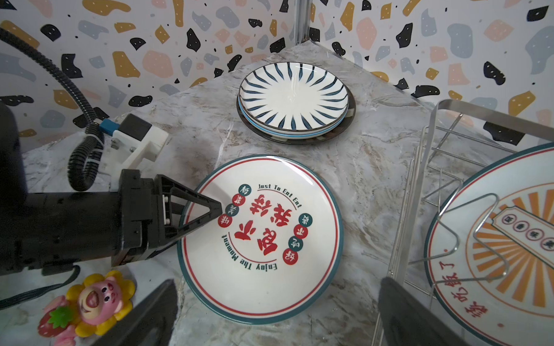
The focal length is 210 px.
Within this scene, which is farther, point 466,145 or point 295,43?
point 295,43

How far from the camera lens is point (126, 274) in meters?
0.245

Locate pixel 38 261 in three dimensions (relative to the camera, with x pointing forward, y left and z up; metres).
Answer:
(0.154, 0.177, -0.062)

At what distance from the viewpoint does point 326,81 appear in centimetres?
42.0

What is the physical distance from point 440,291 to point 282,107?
0.318m

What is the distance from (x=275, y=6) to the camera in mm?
542

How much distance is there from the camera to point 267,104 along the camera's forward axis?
14.83 inches

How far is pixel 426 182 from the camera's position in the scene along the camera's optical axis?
0.318m

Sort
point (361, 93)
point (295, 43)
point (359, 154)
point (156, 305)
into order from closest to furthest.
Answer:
point (156, 305) → point (359, 154) → point (361, 93) → point (295, 43)

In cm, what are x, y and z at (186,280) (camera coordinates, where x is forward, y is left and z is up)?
(21.9, 9.5, -10.7)

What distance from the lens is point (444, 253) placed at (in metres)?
0.216

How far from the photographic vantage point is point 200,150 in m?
0.355

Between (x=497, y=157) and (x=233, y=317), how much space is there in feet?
1.528

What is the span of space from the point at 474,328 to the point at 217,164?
33.4 centimetres

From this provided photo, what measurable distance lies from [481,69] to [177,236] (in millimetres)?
542

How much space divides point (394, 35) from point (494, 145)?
0.930 feet

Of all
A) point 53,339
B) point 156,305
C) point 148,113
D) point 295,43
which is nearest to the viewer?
point 156,305

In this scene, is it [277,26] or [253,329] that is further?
[277,26]

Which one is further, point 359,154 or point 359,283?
point 359,154

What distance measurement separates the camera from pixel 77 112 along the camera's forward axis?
0.426 m

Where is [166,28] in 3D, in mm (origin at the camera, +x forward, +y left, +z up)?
(433, 232, 286)

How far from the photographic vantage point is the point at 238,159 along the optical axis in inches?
12.28

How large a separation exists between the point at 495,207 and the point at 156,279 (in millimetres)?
379
